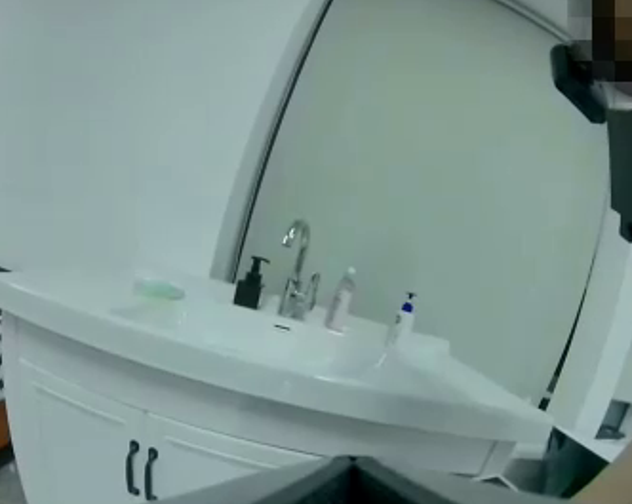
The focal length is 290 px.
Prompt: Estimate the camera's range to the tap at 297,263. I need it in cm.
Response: Maybe 78.3 cm.

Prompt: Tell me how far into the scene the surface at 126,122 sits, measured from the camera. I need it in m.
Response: That's 0.893 m.

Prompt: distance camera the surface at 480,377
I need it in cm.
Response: It's roughly 56.3 cm from the lens.

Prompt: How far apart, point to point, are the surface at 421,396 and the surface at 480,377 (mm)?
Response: It's about 347 mm.

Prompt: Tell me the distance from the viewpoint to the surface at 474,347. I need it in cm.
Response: Depth: 103.5 cm.

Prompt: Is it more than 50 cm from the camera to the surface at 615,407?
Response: yes

